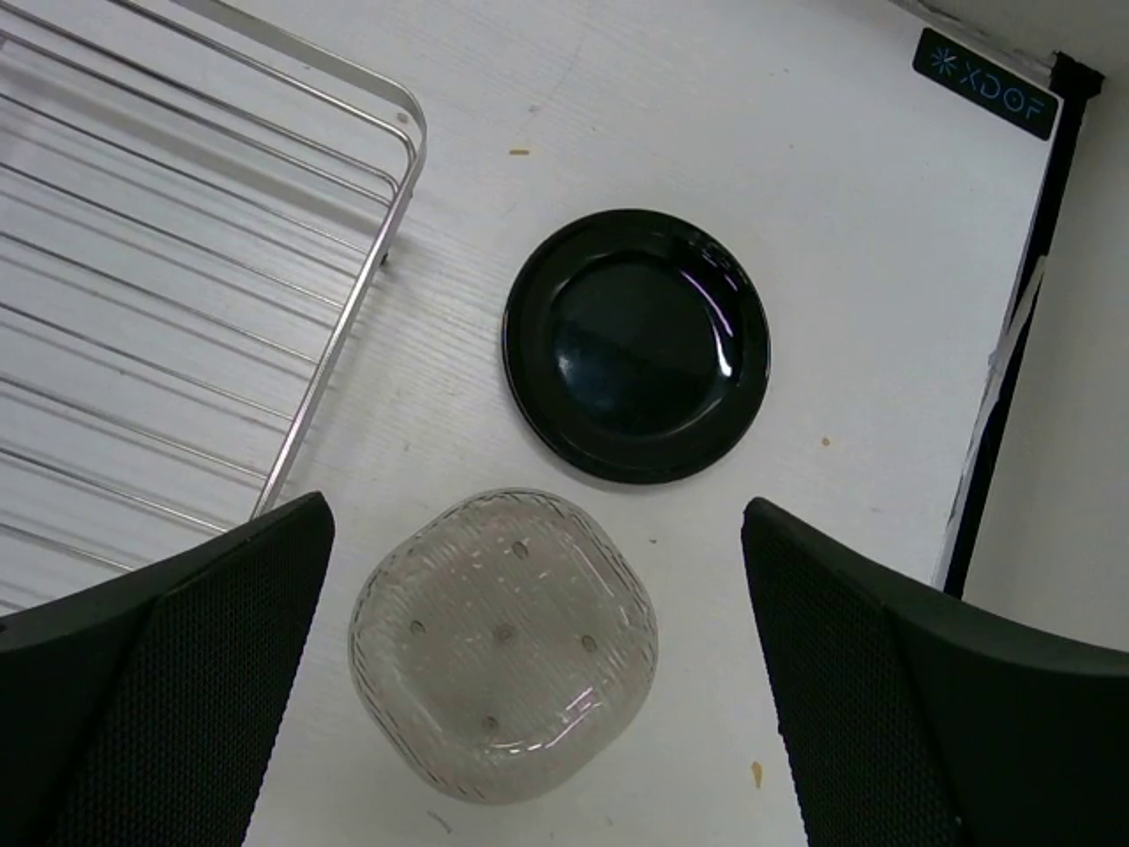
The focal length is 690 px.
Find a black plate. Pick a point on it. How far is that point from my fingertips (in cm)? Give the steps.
Where the fingertips would meet: pixel (535, 511), depth ≈ 14.9 cm
Black plate: pixel (632, 325), depth ≈ 38.1 cm
Forward = object depth - fingertip depth = 38.1 - 14.9 = 23.2 cm
Right of the fingertips ≈ 4.3 cm
Down from the fingertips ≈ -7.6 cm
Straight-line distance = √(forward² + right² + down²) = √(23.2² + 4.3² + (-7.6)²) = 24.8 cm
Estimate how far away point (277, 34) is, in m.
0.261
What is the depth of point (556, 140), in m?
0.394
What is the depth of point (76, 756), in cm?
7.1
